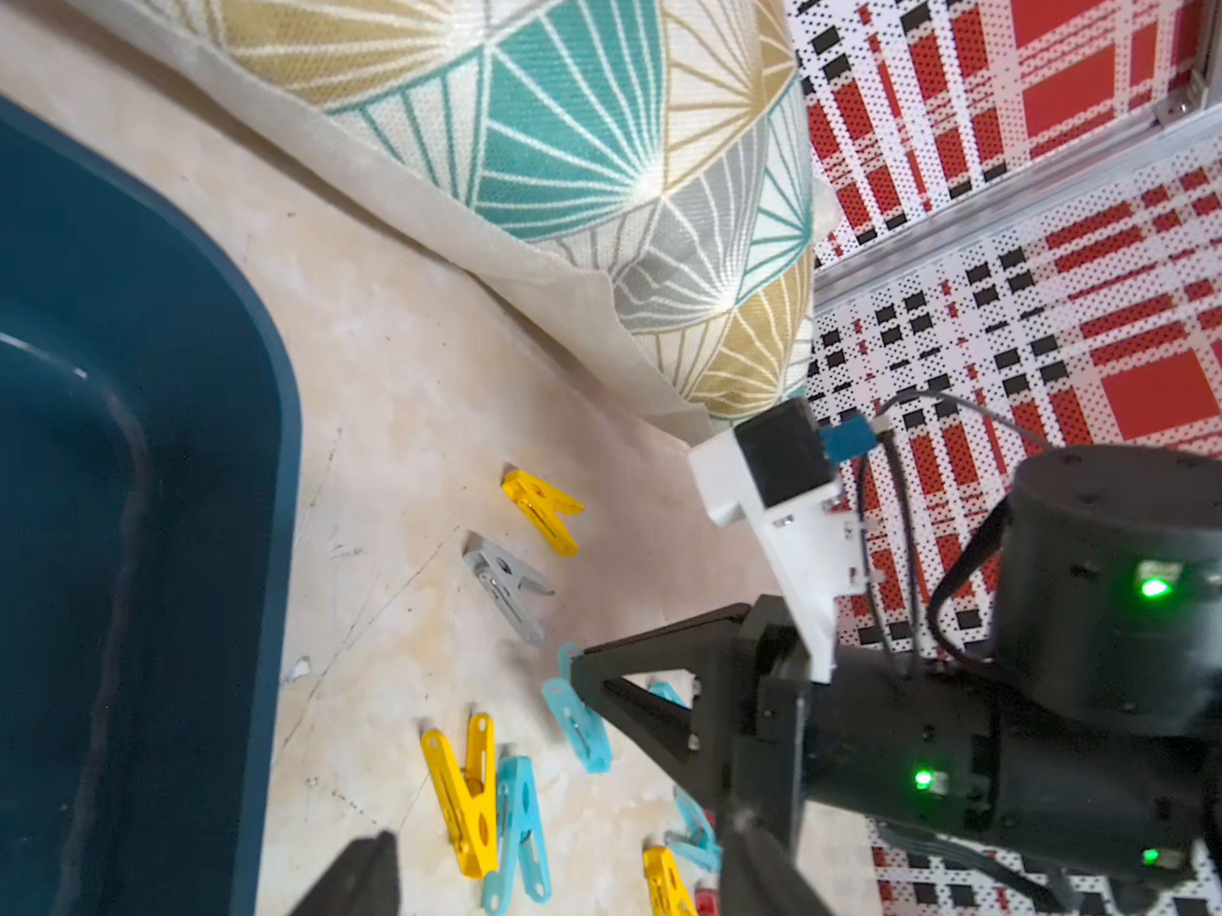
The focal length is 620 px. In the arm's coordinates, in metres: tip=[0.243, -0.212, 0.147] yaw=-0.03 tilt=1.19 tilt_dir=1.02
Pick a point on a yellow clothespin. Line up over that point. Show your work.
Yellow clothespin: at (464, 789)
Where the gripper would land: (183, 859)
Gap right in the picture ≈ 0.093 m
Gap up in the picture ≈ 0.022 m
Picture right, in the arm's axes = (cos(yaw), sin(yaw)) = (cos(-0.03), sin(-0.03)) = (1.000, -0.030)
Picture up, in the arm's axes = (-sin(yaw), cos(yaw)) = (0.030, 1.000)
Move = gap right × picture right + gap up × picture up = 0.093 × (1.000, -0.030) + 0.022 × (0.030, 1.000) = (0.094, 0.019) m
Target = tip + move = (0.243, -0.212) + (0.094, 0.019) = (0.337, -0.193) m
Length of the move = √(0.094² + 0.019²) = 0.096 m
Already lined up (within 0.02 m)? 0.096 ≥ 0.02, so no
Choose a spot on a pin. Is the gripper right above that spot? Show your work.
Pin: at (519, 804)
Where the gripper would land: (183, 859)
Gap right in the picture ≈ 0.126 m
Gap up in the picture ≈ 0.018 m
Picture right, in the arm's axes = (cos(yaw), sin(yaw)) = (cos(-0.03), sin(-0.03)) = (1.000, -0.030)
Picture up, in the arm's axes = (-sin(yaw), cos(yaw)) = (0.030, 1.000)
Move = gap right × picture right + gap up × picture up = 0.126 × (1.000, -0.030) + 0.018 × (0.030, 1.000) = (0.127, 0.014) m
Target = tip + move = (0.243, -0.212) + (0.127, 0.014) = (0.370, -0.198) m
Length of the move = √(0.127² + 0.014²) = 0.128 m
Lined up (within 0.02 m)? 0.128 ≥ 0.02, so no
